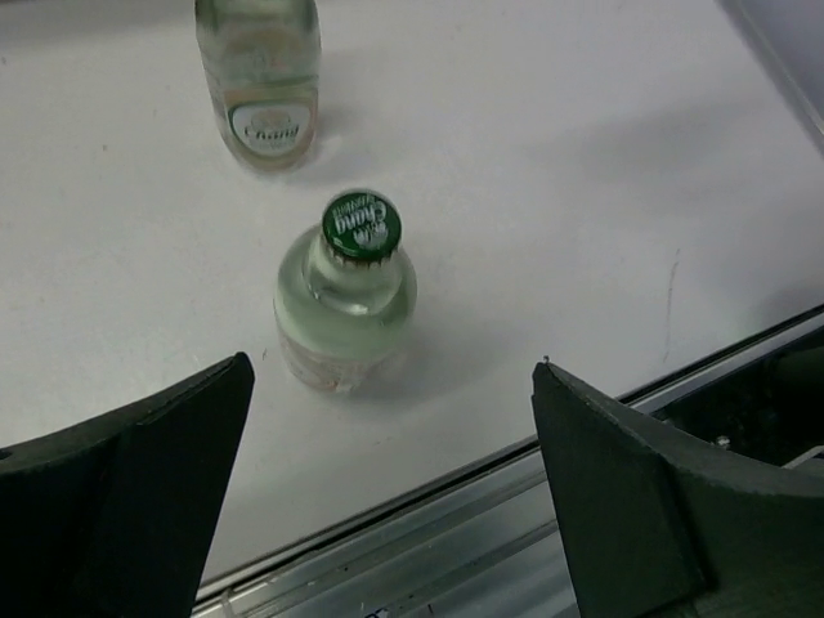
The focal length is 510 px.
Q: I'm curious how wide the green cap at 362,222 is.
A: 27 mm
